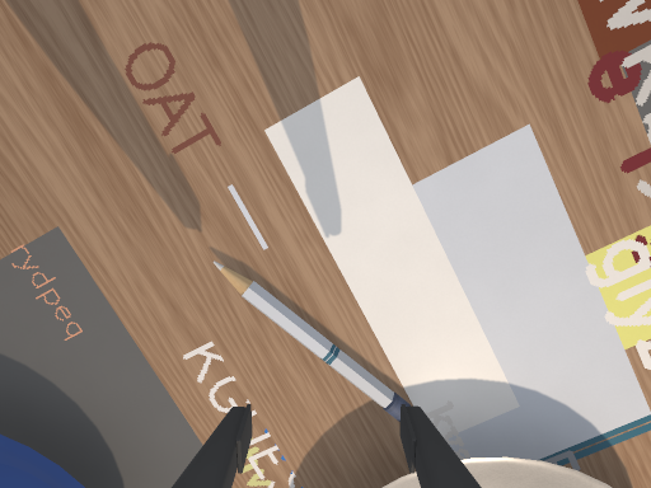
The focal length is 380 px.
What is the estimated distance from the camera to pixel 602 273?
0.14 meters

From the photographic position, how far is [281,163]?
0.14m

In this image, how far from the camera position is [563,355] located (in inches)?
5.86

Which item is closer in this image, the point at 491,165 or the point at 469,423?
the point at 491,165

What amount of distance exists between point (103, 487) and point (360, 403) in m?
0.12

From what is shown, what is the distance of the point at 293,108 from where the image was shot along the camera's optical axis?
0.14 meters

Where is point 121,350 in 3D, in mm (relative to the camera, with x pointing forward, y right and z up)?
(156, -83, -43)

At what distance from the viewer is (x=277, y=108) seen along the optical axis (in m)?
0.14

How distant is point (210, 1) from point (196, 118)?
0.04 m

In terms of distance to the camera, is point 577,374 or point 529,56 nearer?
point 529,56

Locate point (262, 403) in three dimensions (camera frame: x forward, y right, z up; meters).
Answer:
(0.158, -0.026, -0.066)

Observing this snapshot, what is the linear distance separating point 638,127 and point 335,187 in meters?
0.11

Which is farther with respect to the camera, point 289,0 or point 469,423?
point 469,423

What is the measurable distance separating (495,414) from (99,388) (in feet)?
0.53

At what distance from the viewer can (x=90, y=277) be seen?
15.0cm

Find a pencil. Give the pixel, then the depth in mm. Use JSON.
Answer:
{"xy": [315, 342], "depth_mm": 144}

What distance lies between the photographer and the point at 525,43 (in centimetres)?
12.8

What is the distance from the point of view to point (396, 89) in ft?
0.43
